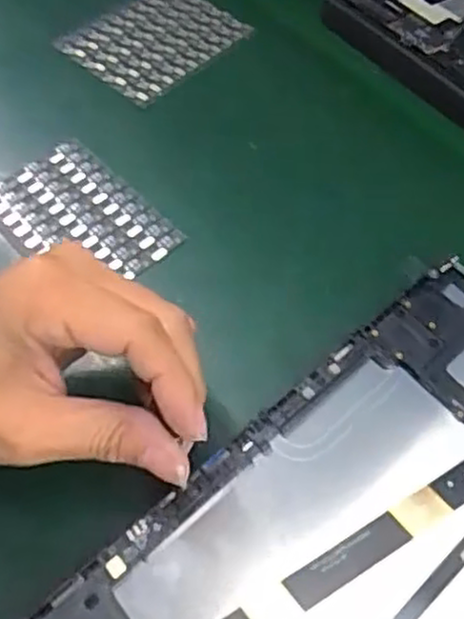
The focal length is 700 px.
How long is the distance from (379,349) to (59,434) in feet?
0.43

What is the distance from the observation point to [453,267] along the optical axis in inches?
12.36

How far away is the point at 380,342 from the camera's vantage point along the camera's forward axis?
0.30 meters

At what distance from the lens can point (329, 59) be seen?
1.370 feet

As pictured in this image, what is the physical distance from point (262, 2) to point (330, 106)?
5.38 inches

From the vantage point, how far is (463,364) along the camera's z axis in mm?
292

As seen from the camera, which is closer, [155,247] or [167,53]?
[155,247]

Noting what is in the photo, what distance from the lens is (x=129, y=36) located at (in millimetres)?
436

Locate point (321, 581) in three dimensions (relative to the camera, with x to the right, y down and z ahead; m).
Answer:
(0.033, 0.094, 0.260)

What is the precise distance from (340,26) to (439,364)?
0.812 feet

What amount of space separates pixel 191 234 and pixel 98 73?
14.1cm

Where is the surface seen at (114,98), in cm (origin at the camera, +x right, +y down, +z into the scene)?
(-7.0, -12.7, 41.5)

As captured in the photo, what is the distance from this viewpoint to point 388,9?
41.3cm

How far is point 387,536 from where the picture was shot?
26.4 cm

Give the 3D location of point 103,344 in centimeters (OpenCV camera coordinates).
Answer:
(-4.1, 1.0, 23.7)

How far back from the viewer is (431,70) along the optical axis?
0.39m

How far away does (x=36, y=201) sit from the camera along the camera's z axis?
37.6 centimetres

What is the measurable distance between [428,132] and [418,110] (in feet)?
0.06
